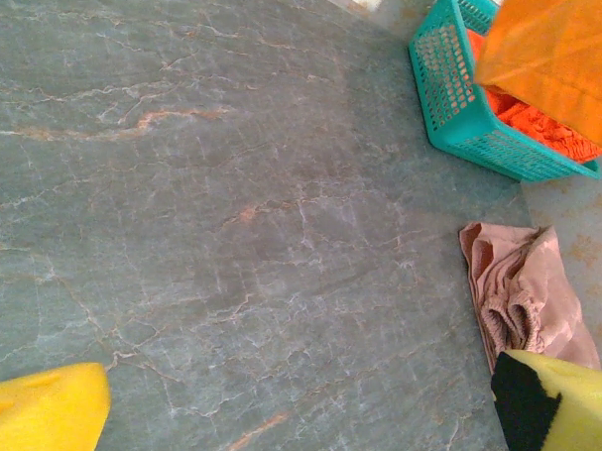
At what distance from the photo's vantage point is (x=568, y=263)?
0.70 meters

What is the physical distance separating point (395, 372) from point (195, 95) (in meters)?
0.33

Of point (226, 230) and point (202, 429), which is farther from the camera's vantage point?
point (226, 230)

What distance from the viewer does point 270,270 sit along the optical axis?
0.34 metres

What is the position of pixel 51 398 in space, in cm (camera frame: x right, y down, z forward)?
(-4.9, 3.4, 7.4)

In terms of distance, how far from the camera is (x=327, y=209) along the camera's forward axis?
403 mm

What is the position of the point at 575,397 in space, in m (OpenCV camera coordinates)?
(0.048, 0.030, 0.068)

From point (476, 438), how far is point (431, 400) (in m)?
0.08

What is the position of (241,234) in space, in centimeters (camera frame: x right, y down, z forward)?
(-5.1, 0.8, 33.4)

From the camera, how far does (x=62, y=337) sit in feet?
0.77

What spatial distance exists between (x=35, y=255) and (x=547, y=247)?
0.64 meters

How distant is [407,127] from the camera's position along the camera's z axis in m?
0.54

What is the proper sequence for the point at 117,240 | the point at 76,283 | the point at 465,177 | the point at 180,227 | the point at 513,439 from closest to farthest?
the point at 513,439 → the point at 76,283 → the point at 117,240 → the point at 180,227 → the point at 465,177

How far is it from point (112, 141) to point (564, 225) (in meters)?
0.76

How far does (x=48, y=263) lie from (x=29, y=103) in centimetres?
11.6

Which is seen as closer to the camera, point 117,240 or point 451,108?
point 117,240

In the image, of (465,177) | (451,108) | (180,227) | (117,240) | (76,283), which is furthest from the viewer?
(465,177)

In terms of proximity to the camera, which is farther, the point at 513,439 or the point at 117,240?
the point at 117,240

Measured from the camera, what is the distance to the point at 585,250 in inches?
26.99

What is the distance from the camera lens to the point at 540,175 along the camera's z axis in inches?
25.25

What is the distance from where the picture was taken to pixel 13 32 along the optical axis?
0.913ft

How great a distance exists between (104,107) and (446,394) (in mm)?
427

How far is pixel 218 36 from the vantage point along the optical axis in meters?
0.40
